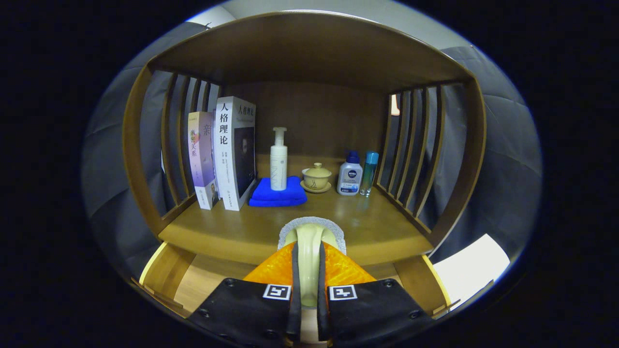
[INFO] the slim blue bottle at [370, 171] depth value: 0.41m
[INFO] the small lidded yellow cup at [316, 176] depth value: 0.40m
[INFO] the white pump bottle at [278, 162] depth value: 0.38m
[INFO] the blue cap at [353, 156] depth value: 0.39m
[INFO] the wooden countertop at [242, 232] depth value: 0.25m
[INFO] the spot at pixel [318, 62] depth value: 0.24m
